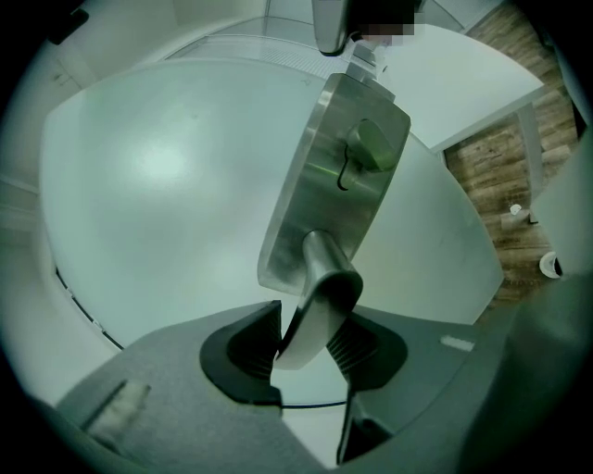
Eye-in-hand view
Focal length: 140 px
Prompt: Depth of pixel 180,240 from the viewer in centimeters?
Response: 22.8

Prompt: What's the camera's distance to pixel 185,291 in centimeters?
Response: 25.5

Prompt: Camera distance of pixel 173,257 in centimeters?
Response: 23.6

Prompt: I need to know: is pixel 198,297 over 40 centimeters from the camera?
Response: No

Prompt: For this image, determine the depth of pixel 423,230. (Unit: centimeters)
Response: 24.1

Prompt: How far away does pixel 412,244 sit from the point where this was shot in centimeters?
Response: 24.6

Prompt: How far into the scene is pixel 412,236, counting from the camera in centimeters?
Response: 24.2

